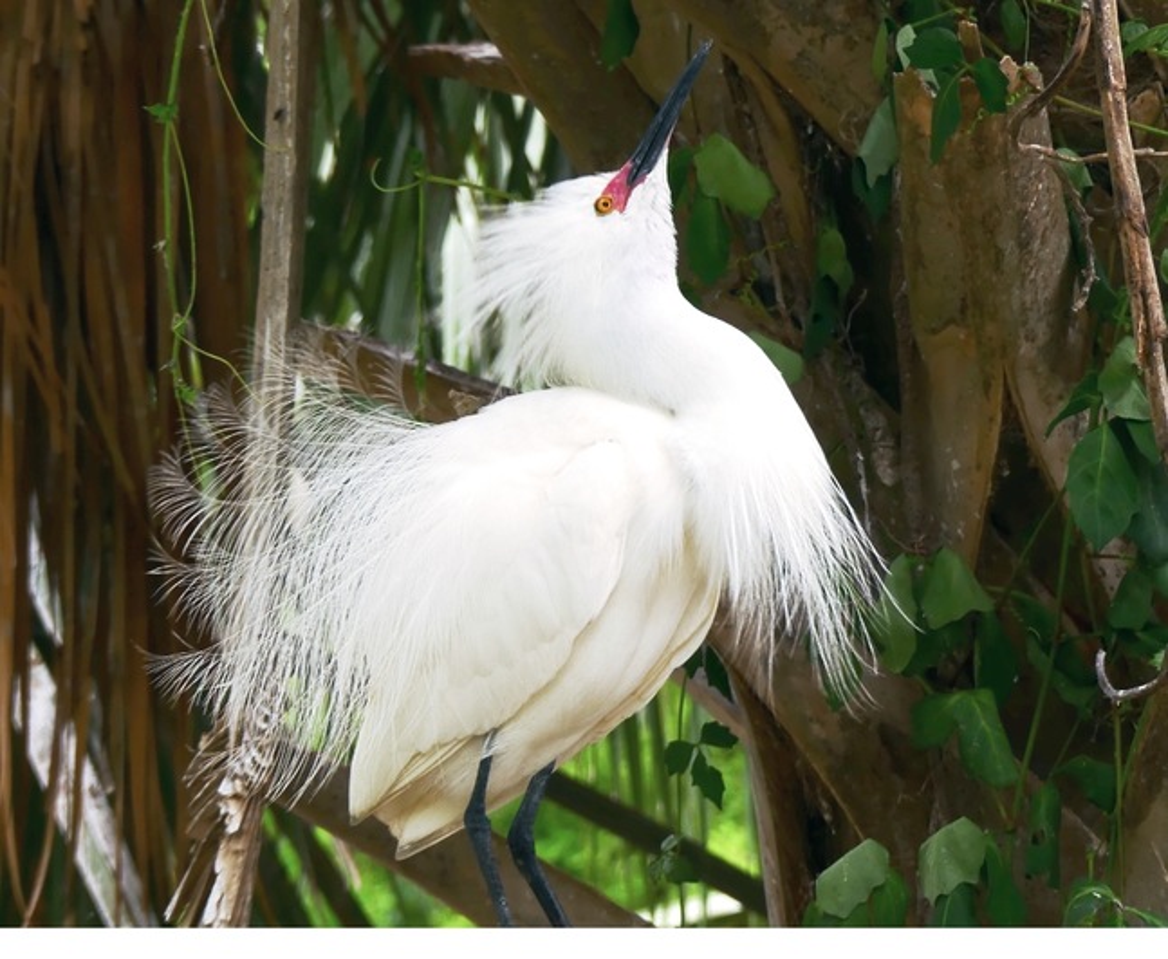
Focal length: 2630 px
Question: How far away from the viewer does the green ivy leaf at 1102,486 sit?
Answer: 152.1 centimeters

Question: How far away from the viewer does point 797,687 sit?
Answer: 176.0 centimeters

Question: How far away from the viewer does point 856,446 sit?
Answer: 178.8 centimeters

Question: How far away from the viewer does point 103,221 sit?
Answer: 191.8 centimeters

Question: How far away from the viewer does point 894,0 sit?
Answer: 173.2 centimeters

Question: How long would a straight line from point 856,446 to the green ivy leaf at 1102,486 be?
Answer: 29.2 centimeters

